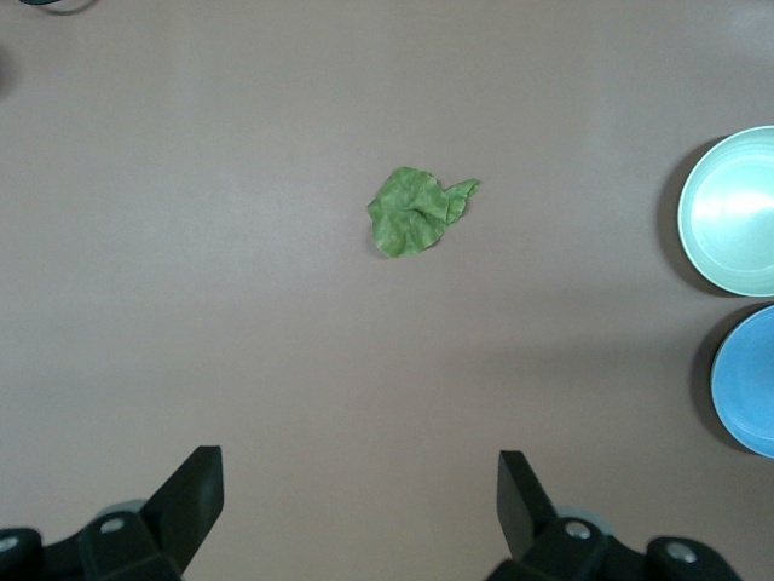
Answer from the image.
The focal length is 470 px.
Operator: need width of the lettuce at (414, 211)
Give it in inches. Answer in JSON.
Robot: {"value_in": 4}
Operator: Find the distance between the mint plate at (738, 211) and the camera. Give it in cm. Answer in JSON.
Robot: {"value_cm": 56}
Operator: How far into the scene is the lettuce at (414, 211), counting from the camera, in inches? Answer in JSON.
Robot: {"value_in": 23}
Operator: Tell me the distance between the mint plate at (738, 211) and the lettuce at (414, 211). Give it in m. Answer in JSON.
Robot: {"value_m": 0.39}
